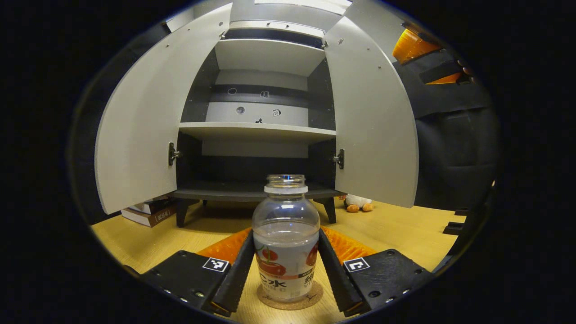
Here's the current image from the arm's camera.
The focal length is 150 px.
How do the small plush toy @ (357, 202) and the grey cabinet @ (256, 131) compare, which is closer to the camera? grey cabinet
Okay, the spot at (312, 177) versus the spot at (174, 190): which one's closer to the camera? spot at (174, 190)
Which is closer to the camera if you compare the spot at (229, 240) and the spot at (315, 105)? spot at (229, 240)
Give the 3D distance separating the spot at (280, 88) and the grey cabinet @ (256, 131). Give it in metres. 0.388
the depth at the spot at (309, 168) (metres)? 0.611
the depth at the spot at (254, 60) (metres)? 0.495
Find the distance between the spot at (280, 88) and the camera. Give it in metres. 0.613
